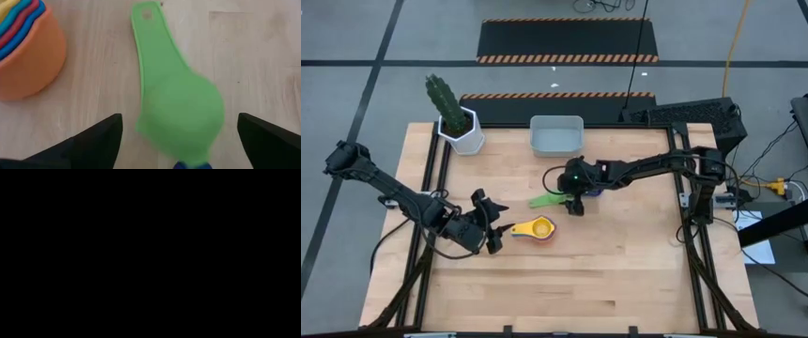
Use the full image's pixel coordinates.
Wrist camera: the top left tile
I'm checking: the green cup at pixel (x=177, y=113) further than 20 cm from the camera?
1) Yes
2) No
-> 2) No
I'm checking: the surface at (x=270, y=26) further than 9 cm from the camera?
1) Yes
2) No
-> 1) Yes
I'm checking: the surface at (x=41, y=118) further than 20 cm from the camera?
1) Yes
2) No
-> 2) No
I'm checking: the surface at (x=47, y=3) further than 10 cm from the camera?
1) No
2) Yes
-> 2) Yes
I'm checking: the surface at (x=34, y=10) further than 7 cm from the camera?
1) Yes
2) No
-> 1) Yes
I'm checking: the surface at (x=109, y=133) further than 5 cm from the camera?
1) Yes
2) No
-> 1) Yes
